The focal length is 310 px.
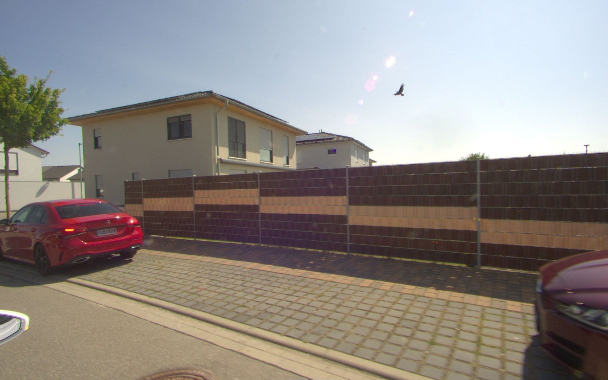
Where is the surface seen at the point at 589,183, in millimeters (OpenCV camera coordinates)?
(4241, -182, 4629)

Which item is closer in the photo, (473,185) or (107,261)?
(473,185)

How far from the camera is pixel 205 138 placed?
15722 millimetres

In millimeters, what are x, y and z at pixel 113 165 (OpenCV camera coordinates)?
(-11359, -1743, 18499)

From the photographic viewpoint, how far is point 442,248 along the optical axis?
5.78 meters

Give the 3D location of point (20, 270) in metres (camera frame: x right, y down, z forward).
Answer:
(-6.07, 1.54, 6.65)

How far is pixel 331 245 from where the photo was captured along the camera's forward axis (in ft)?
23.0

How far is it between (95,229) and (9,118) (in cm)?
570

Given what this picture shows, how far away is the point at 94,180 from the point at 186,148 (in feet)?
24.7

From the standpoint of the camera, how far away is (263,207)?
809 centimetres

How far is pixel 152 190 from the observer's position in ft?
34.2

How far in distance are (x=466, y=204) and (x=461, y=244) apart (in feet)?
2.27

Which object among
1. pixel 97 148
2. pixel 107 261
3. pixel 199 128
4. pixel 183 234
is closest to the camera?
pixel 107 261

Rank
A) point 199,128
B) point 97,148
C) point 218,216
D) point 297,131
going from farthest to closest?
point 297,131
point 97,148
point 199,128
point 218,216

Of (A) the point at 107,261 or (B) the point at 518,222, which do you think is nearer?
(B) the point at 518,222

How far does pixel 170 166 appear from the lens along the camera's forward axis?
16.7 meters

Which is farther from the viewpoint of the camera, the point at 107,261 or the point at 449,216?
the point at 107,261

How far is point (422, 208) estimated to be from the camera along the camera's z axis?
5959 millimetres

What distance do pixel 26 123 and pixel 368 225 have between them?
32.4 feet

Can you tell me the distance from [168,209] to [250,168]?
8.83 metres

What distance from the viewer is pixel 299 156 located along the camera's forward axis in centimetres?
3310

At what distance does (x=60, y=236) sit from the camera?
19.3 feet

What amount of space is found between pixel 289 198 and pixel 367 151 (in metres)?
32.1
